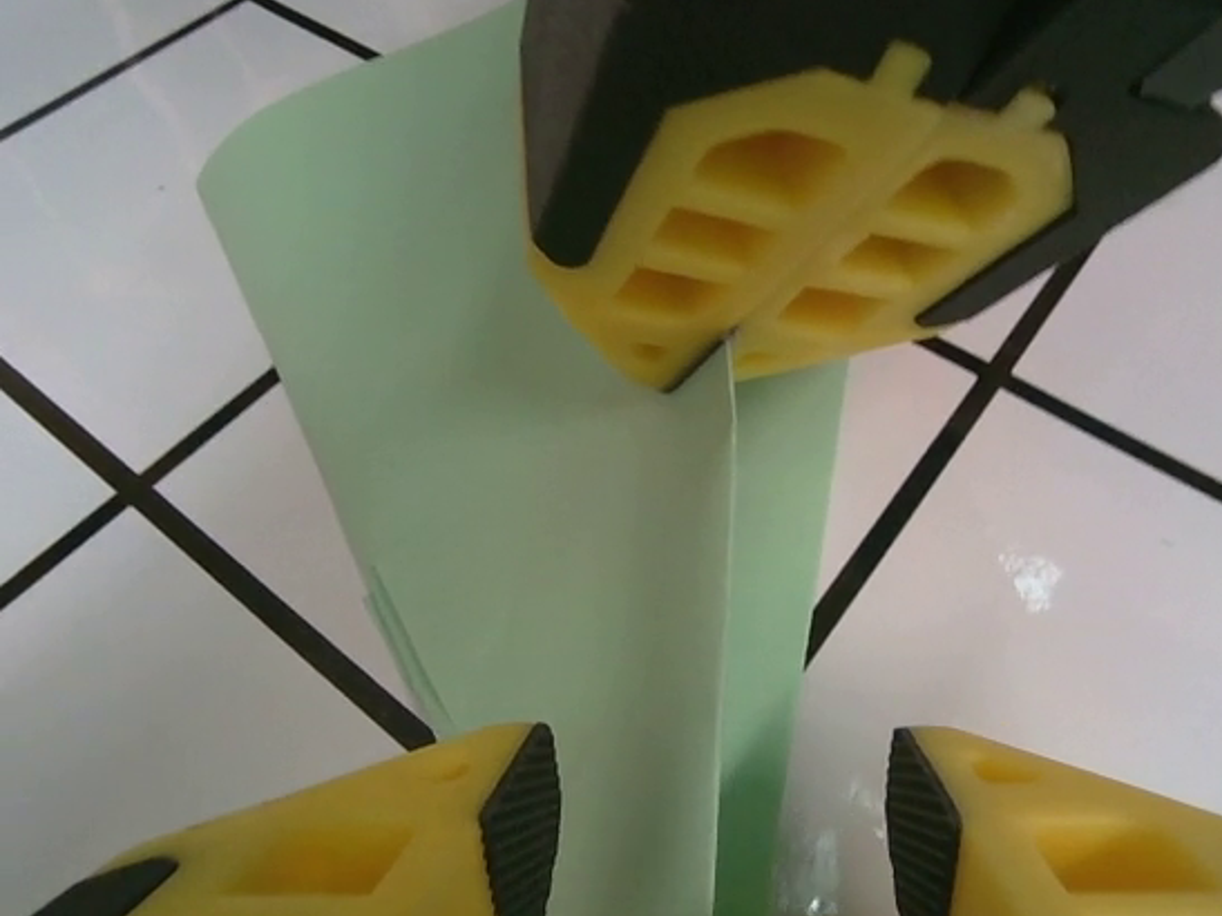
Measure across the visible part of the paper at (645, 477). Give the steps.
Physical size ≈ 8.0 cm
Opposite edges: (368, 595), (843, 394)
Apparent size = √((843 − 368)² + (595 − 394)²) = 516 px
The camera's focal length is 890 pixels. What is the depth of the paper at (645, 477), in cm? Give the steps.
Distance from the camera = focal length × physical size / apparent size = 890 × 8.0 / 516 = 13.8 cm
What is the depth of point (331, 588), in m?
0.130
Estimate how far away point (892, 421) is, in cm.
14.4
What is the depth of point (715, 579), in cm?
13.0
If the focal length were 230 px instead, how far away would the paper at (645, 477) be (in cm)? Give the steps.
Distance from the camera = focal length × physical size / apparent size = 230 × 8.0 / 516 = 3.6 cm
